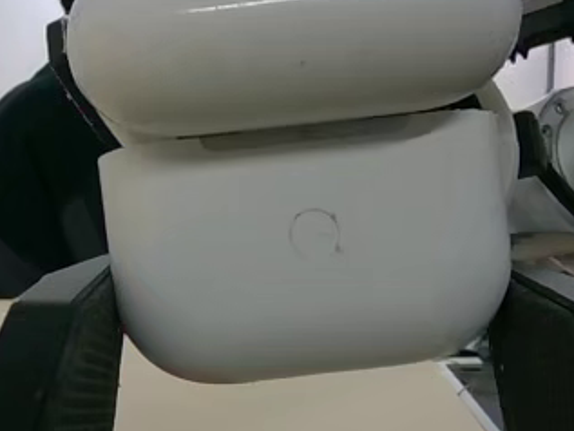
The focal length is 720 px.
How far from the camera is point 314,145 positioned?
0.282 feet

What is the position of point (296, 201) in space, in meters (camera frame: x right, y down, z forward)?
(0.001, -0.002, 0.085)

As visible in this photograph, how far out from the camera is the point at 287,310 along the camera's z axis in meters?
0.085

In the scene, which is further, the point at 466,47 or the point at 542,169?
the point at 542,169

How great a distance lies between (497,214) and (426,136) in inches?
0.53

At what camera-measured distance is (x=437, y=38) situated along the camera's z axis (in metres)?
0.077

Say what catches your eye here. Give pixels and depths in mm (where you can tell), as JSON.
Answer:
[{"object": "person", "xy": [22, 180]}, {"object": "white case", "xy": [303, 225], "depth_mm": 85}]

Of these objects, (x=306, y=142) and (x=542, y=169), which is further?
(x=542, y=169)

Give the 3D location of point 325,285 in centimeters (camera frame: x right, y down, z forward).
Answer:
(0.4, 0.8, 8.5)

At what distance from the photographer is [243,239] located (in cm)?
8.5

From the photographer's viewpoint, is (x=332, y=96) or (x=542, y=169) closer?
(x=332, y=96)

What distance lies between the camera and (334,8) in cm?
7.6

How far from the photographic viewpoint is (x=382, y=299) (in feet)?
0.278

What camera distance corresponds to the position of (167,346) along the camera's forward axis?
0.086 meters

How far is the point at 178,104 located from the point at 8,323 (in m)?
0.030

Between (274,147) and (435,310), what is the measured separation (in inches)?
1.06

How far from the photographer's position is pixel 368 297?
0.085 m

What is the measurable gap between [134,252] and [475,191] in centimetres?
4.2
